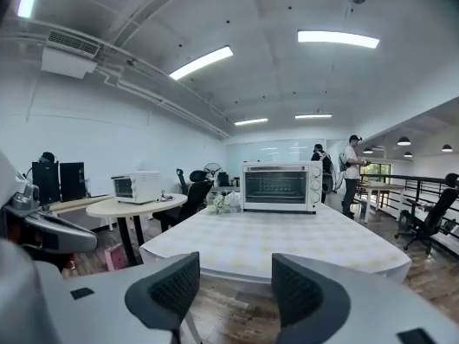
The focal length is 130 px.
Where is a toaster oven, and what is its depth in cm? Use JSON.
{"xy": [280, 186], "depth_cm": 69.9}
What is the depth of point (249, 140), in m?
5.823
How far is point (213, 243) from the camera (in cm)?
43.2
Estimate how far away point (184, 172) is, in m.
4.383
